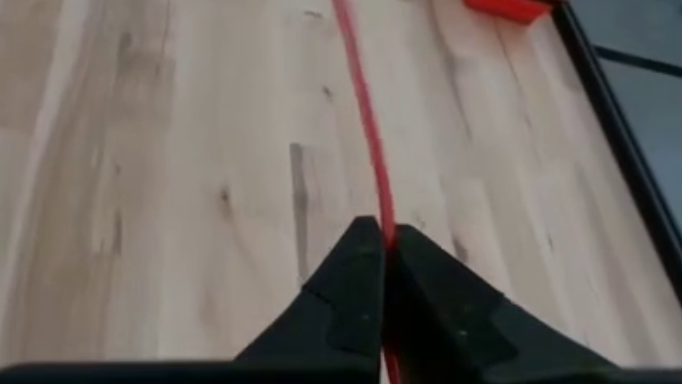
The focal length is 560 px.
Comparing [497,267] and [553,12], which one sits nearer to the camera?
[497,267]

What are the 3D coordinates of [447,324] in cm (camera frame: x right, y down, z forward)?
(1.2, 1.5, 6.7)

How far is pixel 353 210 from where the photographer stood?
1.416ft

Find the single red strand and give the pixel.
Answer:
[379,172]

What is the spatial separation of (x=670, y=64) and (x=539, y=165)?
2.258m

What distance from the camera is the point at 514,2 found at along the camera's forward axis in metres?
0.618

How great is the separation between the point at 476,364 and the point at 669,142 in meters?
2.336

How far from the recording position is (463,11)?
61.9 cm

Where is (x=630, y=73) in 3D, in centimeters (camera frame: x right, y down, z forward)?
(115.2, -47.2, 219.9)

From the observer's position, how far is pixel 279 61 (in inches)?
18.80

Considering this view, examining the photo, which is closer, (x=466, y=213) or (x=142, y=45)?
(x=142, y=45)

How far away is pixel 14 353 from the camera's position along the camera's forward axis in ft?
0.993

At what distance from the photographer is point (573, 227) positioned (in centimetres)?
51.2

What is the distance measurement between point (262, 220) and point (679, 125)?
2229 millimetres

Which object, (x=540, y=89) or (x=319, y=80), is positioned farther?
(x=540, y=89)

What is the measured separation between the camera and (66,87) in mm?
390

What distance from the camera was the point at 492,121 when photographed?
1.781ft

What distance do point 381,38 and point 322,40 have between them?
0.217ft
